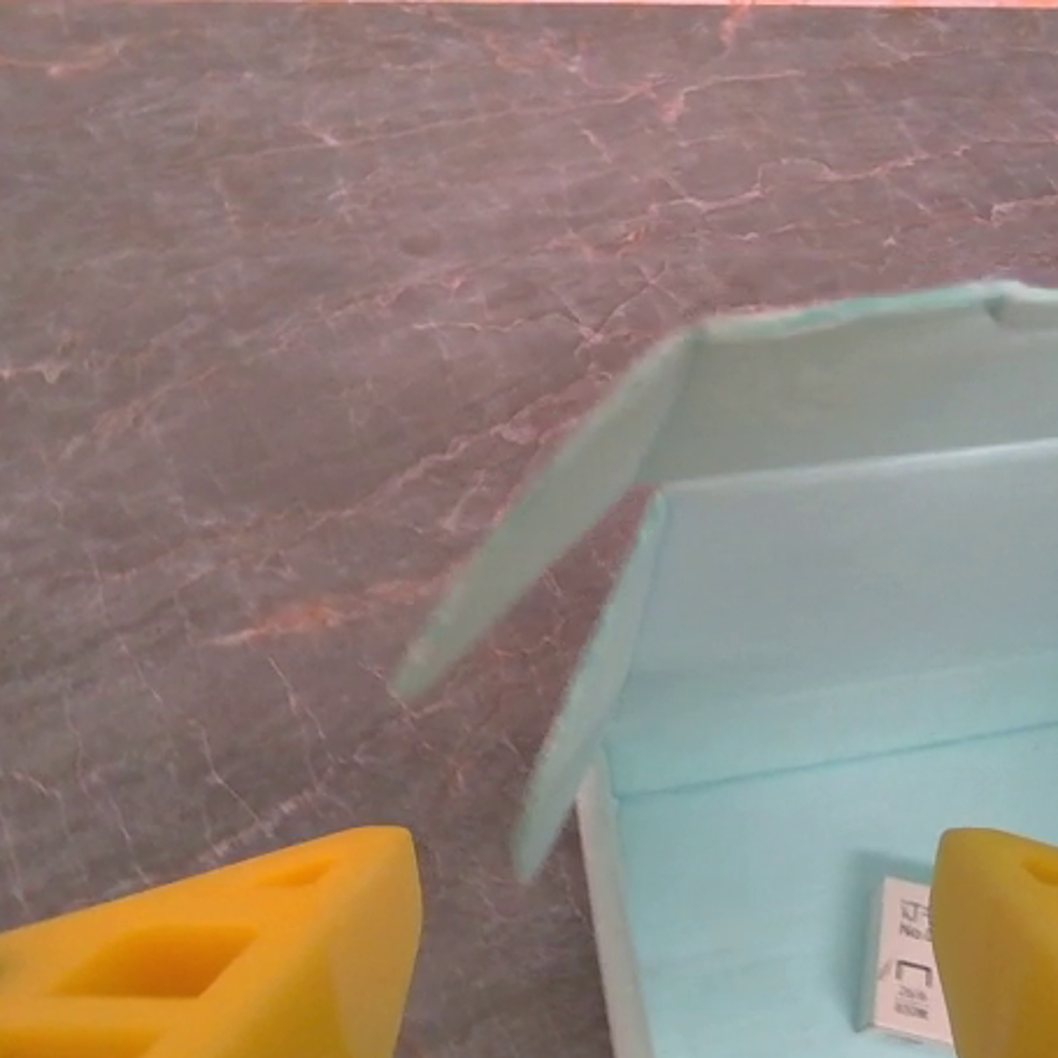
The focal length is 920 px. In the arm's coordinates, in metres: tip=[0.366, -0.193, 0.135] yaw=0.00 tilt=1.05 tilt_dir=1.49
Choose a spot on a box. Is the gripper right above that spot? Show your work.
Box: at (954, 554)
Spot straight below the gripper: (612, 1016)
Gap right in the picture ≈ 0.047 m
Gap up in the picture ≈ 0.055 m
Picture right, in the arm's axes = (cos(yaw), sin(yaw)) = (cos(0.00), sin(0.00)) = (1.000, 0.000)
Picture up, in the arm's axes = (-sin(yaw), cos(yaw)) = (0.000, 1.000)
Move = gap right * picture right + gap up * picture up = 0.047 * (1.000, 0.000) + 0.055 * (0.000, 1.000) = (0.047, 0.055) m
Goal = tip + move = (0.366, -0.193) + (0.047, 0.055) = (0.413, -0.138) m
Length of the move = sqrt(0.047^2 + 0.055^2) = 0.072 m
Lined up (within 0.02 m)? 0.072 >= 0.02, so no
